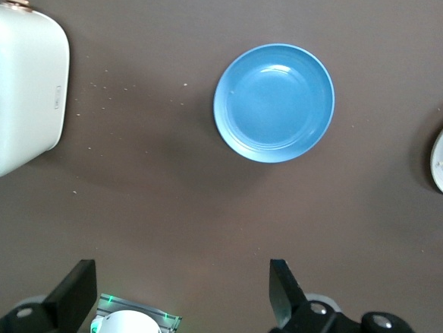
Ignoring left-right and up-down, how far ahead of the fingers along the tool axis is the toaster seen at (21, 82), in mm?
216 mm

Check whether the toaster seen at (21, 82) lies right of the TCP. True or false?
False

